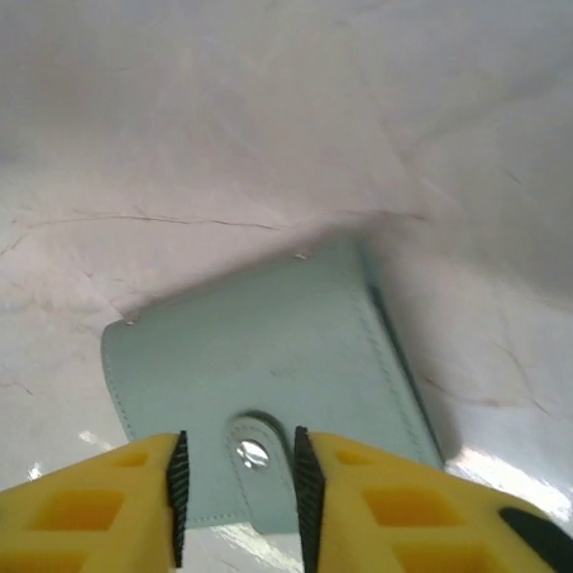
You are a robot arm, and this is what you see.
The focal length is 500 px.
Question: how much to nudge the hand left or right for the small sage-green bifold card holder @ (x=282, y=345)
No need to be exact. Say it as you would aloud.
Answer: right by thirteen millimetres

Question: How far does the arm still need to advance before the fingertips are even with the small sage-green bifold card holder? No need to be exact. Say it as you would aloud.
Answer: fifty-two millimetres

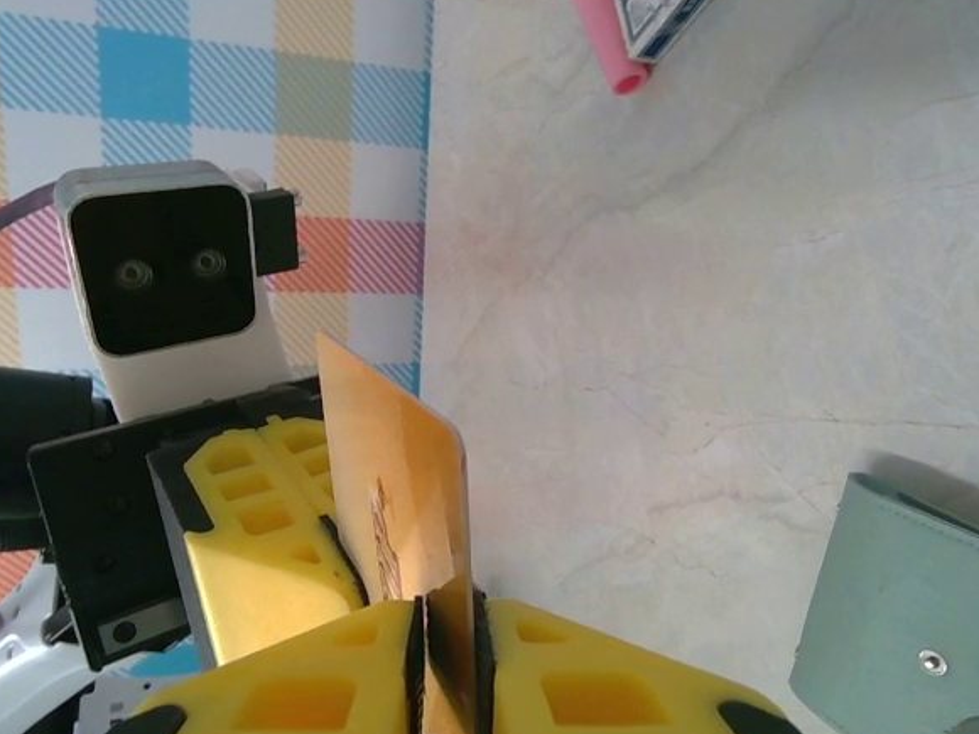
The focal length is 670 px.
Question: how much to nudge the hand left or right for the yellow-orange credit card
No need to be exact. Say it as you would aloud.
Answer: left by seven millimetres

Question: How far does the arm still need to advance before the fingertips are even with the card holder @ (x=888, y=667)? No need to be exact. Say it as you would aloud.
Answer: one hundred eleven millimetres

